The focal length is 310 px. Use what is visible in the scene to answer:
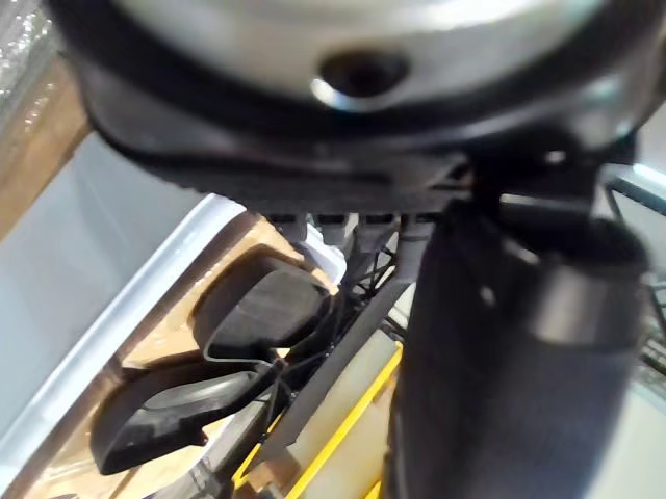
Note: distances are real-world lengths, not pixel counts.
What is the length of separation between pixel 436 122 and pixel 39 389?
17.63 inches

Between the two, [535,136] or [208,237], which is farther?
[208,237]

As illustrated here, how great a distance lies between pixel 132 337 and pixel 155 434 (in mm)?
165

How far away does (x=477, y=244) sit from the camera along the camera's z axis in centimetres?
4.8

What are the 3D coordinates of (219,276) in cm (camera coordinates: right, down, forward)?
(-15.7, 1.2, 37.9)

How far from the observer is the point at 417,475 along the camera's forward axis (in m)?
0.06

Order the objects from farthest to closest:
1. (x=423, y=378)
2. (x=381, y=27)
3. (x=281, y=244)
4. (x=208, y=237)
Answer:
(x=281, y=244) > (x=208, y=237) > (x=423, y=378) > (x=381, y=27)

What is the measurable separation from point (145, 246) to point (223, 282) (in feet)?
0.31

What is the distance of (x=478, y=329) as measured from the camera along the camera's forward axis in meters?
0.05

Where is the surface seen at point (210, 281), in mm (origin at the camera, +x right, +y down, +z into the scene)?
(-162, 18, 369)

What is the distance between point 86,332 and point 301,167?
1.223 feet

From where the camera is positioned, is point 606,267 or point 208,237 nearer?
point 606,267

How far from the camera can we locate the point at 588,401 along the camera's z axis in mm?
44

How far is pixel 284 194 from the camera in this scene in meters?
0.07

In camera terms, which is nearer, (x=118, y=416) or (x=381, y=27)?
(x=381, y=27)

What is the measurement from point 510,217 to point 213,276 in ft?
1.21

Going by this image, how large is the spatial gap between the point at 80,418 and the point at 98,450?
4.6cm

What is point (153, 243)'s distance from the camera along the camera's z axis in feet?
1.01

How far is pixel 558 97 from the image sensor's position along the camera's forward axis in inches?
1.65

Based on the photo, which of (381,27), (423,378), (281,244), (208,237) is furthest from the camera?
(281,244)

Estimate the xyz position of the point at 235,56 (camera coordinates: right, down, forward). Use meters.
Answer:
(-0.015, -0.029, 0.042)

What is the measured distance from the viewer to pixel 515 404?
47 millimetres

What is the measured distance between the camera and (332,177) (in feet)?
0.18
